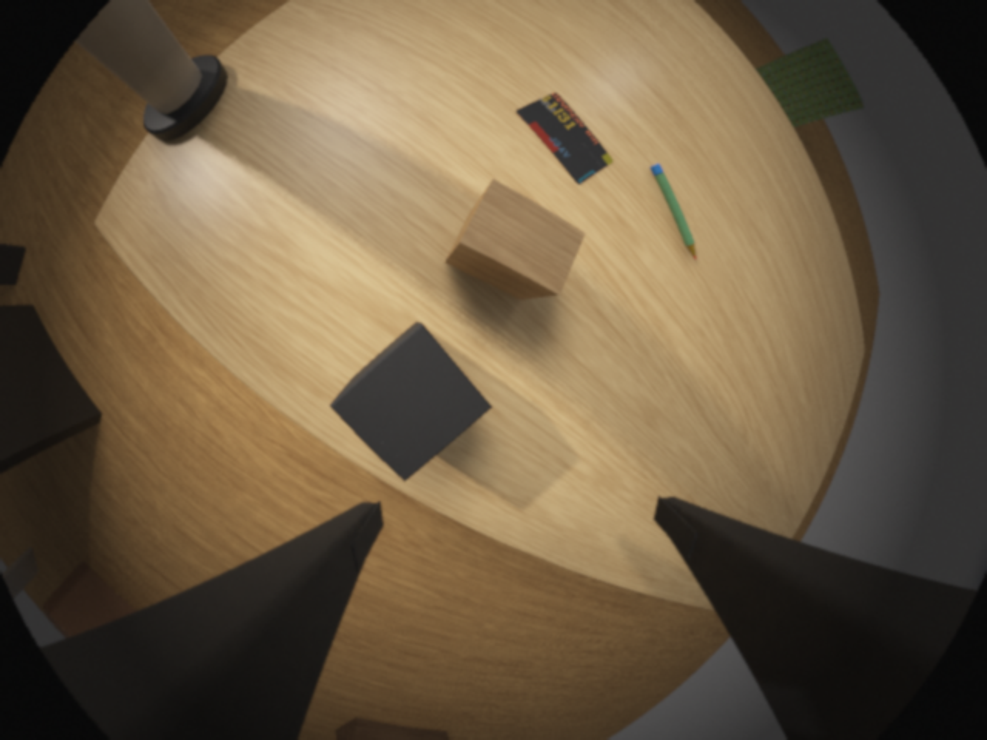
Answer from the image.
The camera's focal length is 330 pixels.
Operator: If I want the fingers aimed exactly at the card, how do I shift them without going forward (centimeters)?
Robot: right: 5.8 cm; up: 22.5 cm
Operator: If I want the fingers aimed exactly at the block located at column 409, row 401, how do I shift them without going forward (centimeters)?
Robot: left: 4.8 cm; up: 1.6 cm
Operator: If I want the fingers aimed exactly at the marker, how do I shift them without going forward (centimeters)?
Robot: right: 17.1 cm; up: 17.8 cm
Operator: If I want the fingers aimed exactly at the point at column 377, row 387, how do I shift them without going forward (centimeters)?
Robot: left: 6.2 cm; up: 2.4 cm
Operator: If I want the fingers aimed exactly at the point at column 252, row 125, how do I shift them without going forward (centimeters)?
Robot: left: 20.0 cm; up: 22.6 cm
Operator: Give the horizontal offset in the image from the fingertips to the point at column 457, row 480. I need it in centimeters.
Robot: left: 3.5 cm
Operator: Euclidean distance, fingertips → the block located at column 515, row 244 (centimeters)?
Robot: about 14.1 cm
Operator: how far away is the card from the camera in this shot
I need it in centimeters.
Robot: about 23.3 cm
